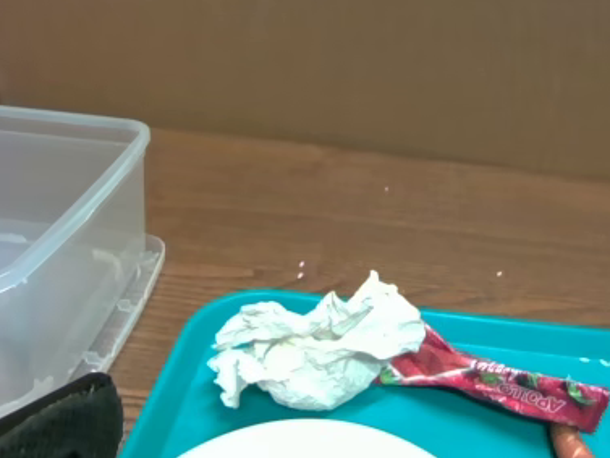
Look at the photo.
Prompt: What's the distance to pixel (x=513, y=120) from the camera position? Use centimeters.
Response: Its depth is about 56.8 cm.

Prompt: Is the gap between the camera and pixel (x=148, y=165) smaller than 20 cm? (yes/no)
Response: No

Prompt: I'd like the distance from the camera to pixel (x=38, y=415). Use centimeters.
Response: Looks like 8.0 cm.

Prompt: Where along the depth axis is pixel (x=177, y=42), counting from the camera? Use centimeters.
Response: 58.7 cm.

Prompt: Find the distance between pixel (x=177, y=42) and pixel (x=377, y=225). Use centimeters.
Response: My estimate is 30.7 cm.

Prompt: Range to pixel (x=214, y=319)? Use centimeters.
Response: I'd say 34.0 cm.

